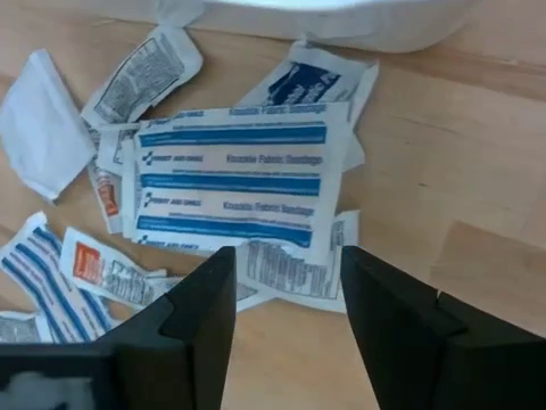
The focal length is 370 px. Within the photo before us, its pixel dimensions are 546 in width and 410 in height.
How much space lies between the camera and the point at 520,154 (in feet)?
0.403

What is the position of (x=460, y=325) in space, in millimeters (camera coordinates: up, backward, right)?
(-21, -65, 33)

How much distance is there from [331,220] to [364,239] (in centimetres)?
2.1

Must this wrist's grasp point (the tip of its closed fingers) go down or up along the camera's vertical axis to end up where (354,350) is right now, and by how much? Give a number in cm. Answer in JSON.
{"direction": "down", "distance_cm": 4.4}

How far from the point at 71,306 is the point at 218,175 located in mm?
132

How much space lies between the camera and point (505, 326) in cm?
6.6

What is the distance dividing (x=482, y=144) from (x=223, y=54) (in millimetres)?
102

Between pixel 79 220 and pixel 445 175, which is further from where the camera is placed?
pixel 79 220

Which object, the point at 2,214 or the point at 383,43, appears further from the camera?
the point at 2,214

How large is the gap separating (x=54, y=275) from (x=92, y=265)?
0.114ft

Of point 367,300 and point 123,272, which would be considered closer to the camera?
point 367,300

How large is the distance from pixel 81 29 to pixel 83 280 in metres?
0.127

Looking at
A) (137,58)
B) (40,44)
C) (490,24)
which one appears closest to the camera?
(490,24)

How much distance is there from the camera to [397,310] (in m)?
0.075

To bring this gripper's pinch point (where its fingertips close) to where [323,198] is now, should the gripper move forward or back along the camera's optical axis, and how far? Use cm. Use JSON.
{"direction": "forward", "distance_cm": 2.4}

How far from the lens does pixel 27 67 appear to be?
182mm

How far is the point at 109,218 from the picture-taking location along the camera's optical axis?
0.181m

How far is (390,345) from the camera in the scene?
0.258ft

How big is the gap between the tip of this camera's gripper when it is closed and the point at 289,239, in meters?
0.030

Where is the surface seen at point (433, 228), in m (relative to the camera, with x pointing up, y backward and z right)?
(-0.009, -0.136, 0.059)

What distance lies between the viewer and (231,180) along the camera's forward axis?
0.479 ft

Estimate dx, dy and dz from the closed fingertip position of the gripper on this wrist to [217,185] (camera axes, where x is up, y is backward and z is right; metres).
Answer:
(0.026, -0.039, -0.030)

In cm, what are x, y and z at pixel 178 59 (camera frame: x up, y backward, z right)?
(6.0, -15.1, -3.9)

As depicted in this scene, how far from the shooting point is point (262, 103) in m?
0.142

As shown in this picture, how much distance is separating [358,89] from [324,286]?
0.077 metres

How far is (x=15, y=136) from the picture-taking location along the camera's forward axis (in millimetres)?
193

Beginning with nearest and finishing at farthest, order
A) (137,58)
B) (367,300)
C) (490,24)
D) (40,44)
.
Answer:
(367,300), (490,24), (137,58), (40,44)
